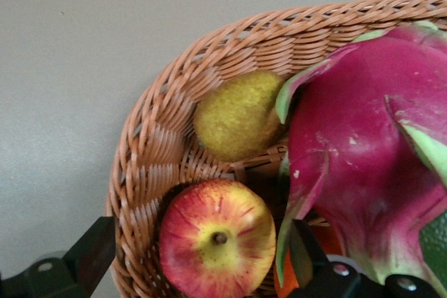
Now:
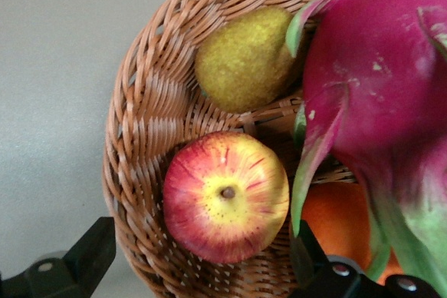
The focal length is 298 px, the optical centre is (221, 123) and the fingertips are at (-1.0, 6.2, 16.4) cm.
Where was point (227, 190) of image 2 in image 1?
[219, 236]
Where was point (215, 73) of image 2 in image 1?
[213, 128]
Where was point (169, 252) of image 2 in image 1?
[162, 292]
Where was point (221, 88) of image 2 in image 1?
[218, 142]
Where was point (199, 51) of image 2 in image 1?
[198, 106]
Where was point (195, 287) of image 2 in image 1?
out of view
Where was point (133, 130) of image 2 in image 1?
[135, 178]
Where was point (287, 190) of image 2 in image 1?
[273, 236]
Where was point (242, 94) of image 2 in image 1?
[236, 147]
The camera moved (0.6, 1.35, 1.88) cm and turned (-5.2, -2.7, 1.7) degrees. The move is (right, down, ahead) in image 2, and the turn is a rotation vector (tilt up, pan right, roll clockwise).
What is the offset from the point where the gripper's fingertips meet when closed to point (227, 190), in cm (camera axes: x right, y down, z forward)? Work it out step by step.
In image 1: (219, 236)
Lens distortion: small
With the camera's turn undone = (219, 236) rotated by (5.2, 2.7, -1.7) degrees = (236, 206)
Disparity in y = 206 − 190 = 16 px
Pixels from centre = 206 − 123 = 83 px
Depth = (focal length × move down − pixels from centre × move ahead) ÷ disparity = (298 × 1.35 − 83 × 1.88) ÷ 16 = (402.3 − 156.04) ÷ 16 = 246.26 ÷ 16 = 15.4 cm
Right of the camera = (x − centre x) × depth ÷ focal length = (227 − 221) × 15.4 ÷ 298 = 0.3 cm
Down from the camera = (y − centre y) × depth ÷ focal length = (190 − 123) × 15.4 ÷ 298 = 3.5 cm
Offset = (right, down, depth) − fingertips = (0.3, 3.5, 15.4) − (-1.0, 6.2, 16.4) = (1.3, -2.7, -1.0) cm
Would closing now pinch that exact spot? no
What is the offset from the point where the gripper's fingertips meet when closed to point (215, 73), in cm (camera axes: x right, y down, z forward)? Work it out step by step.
In image 1: (213, 128)
Lens distortion: small
With the camera's turn undone = (213, 128) rotated by (5.2, 2.7, -1.7) degrees = (227, 101)
Disparity in y = 101 − 73 = 28 px
Pixels from centre = 101 − 123 = -22 px
Depth = (focal length × move down − pixels from centre × move ahead) ÷ disparity = (298 × 1.35 − (-22) × 1.88) ÷ 28 = (402.3 − (-41.36)) ÷ 28 = 443.66 ÷ 28 = 15.8 cm
Right of the camera = (x − centre x) × depth ÷ focal length = (215 − 221) × 15.8 ÷ 298 = -0.3 cm
Down from the camera = (y − centre y) × depth ÷ focal length = (73 − 123) × 15.8 ÷ 298 = -2.7 cm
Offset = (right, down, depth) − fingertips = (-0.3, -2.7, 15.8) − (-1.0, 6.2, 16.4) = (0.7, -8.9, -0.6) cm
Would closing now pinch that exact spot? no
